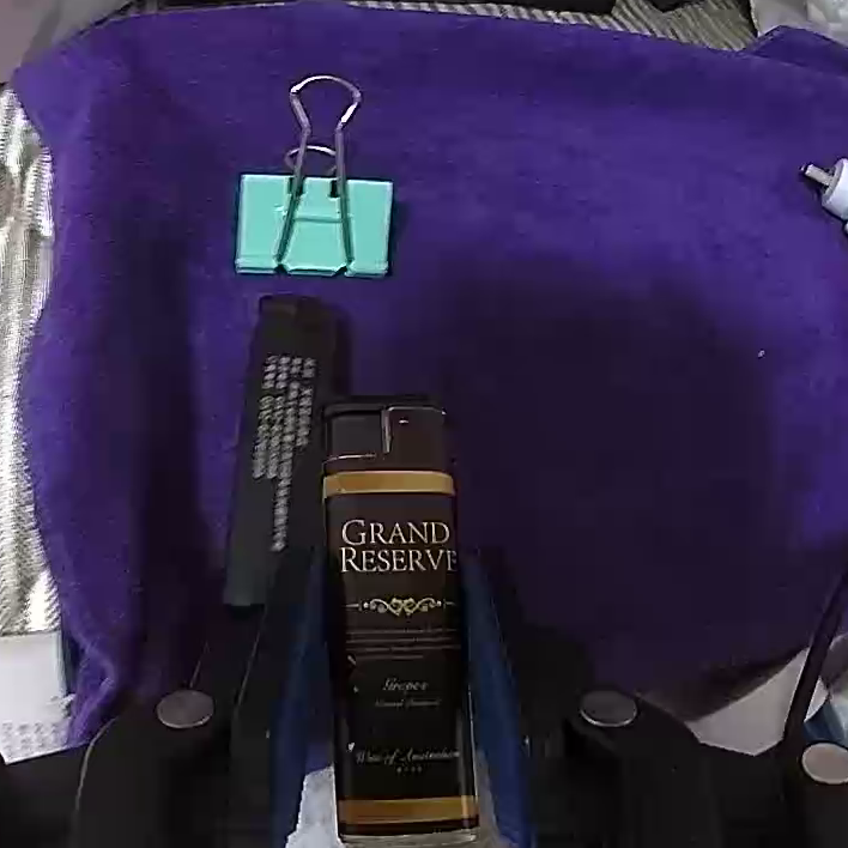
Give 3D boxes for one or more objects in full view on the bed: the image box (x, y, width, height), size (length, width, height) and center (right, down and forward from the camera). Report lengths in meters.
- teal binder clip: [235, 74, 158, 203], [0.049, 0.042, 0.024], [-0.031, -0.064, 0.206] m

